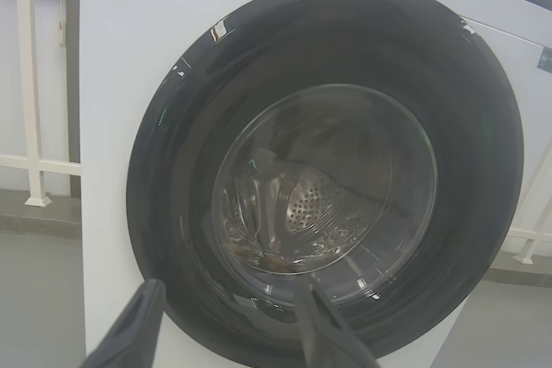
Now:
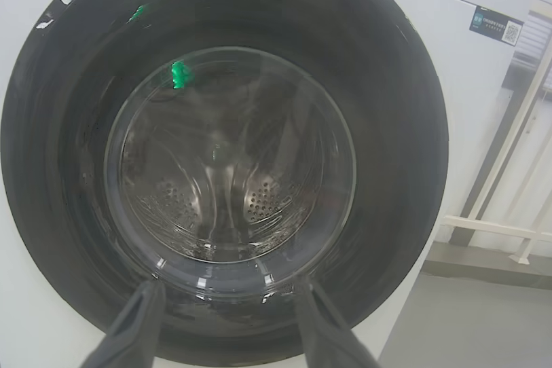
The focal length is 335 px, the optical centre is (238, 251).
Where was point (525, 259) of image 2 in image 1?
[528, 259]
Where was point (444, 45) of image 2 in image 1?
[516, 81]
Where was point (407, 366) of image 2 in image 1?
[438, 365]
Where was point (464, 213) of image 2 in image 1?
hidden
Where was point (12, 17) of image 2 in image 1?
[146, 53]
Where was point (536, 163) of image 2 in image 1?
[539, 168]
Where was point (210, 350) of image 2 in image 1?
[296, 357]
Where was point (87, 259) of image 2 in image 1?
[194, 276]
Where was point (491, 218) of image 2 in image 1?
hidden
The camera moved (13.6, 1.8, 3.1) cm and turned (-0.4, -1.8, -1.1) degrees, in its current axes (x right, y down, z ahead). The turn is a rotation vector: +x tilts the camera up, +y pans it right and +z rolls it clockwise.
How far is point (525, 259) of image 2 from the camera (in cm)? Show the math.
In image 1: (528, 259)
Lens distortion: too large to triangulate
Estimated depth ≈ 156.6 cm
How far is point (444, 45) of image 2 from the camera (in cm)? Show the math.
In image 1: (516, 81)
Lens distortion: too large to triangulate
Estimated depth ≈ 35.8 cm
